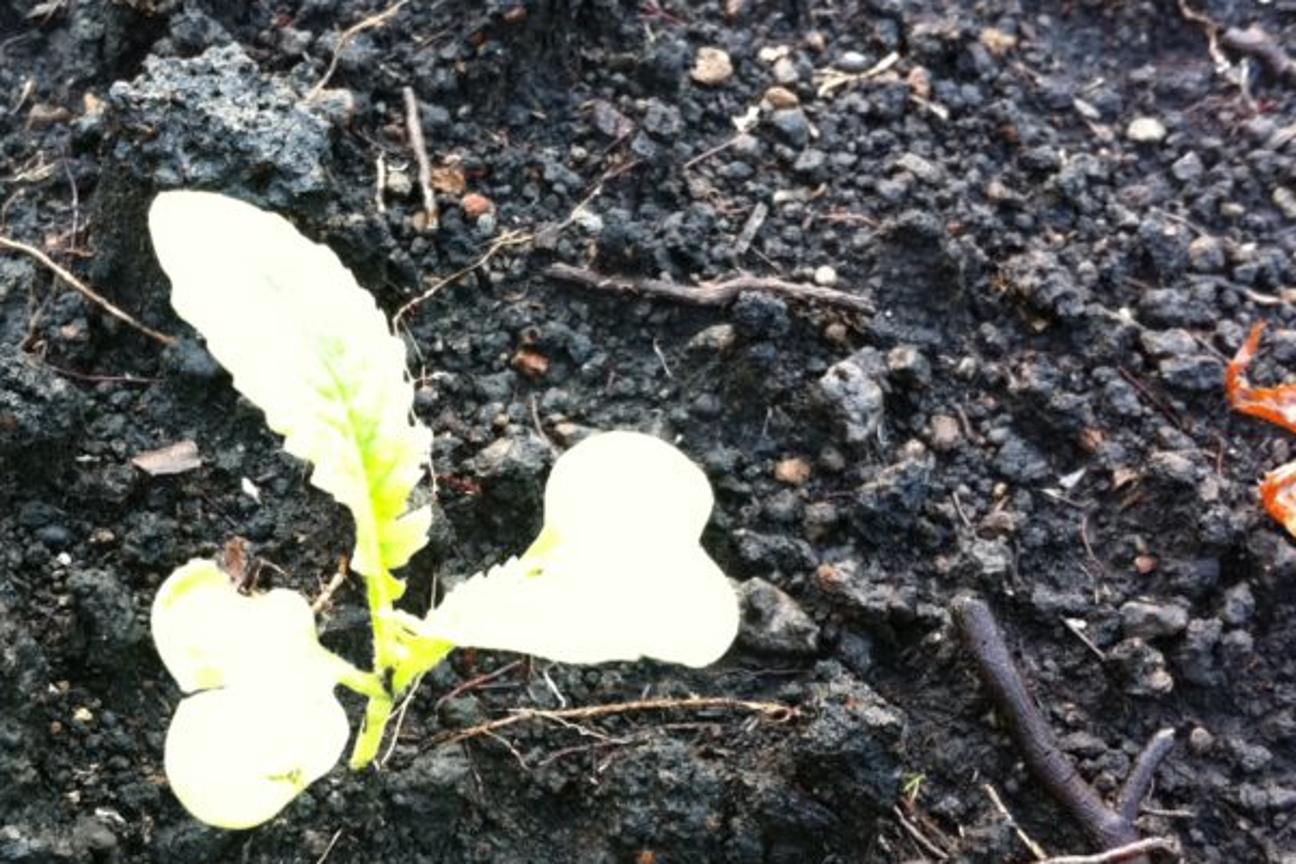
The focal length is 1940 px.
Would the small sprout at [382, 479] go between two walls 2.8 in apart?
Yep.

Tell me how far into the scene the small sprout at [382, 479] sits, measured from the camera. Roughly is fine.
6 in.

